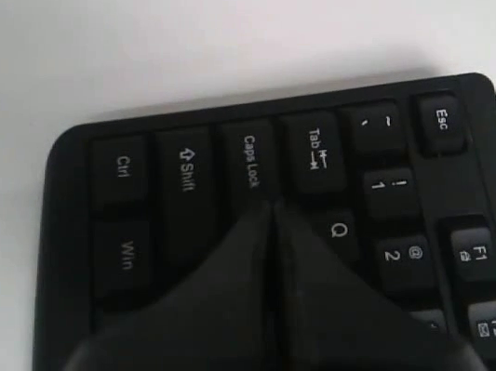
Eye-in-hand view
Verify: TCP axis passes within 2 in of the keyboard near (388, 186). Yes
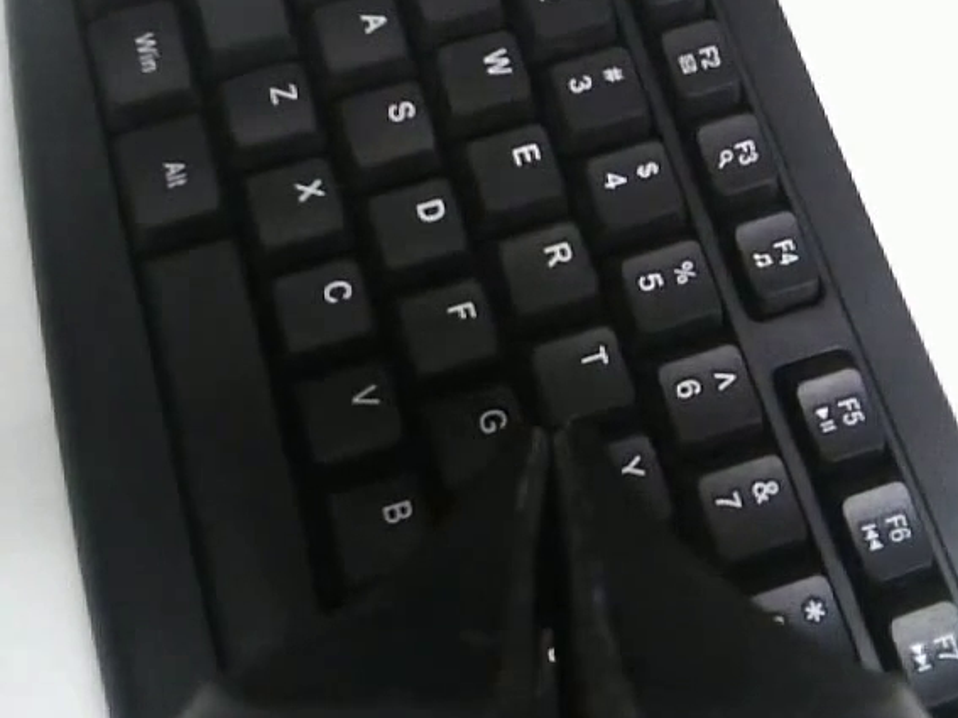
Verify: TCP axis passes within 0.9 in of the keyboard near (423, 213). No
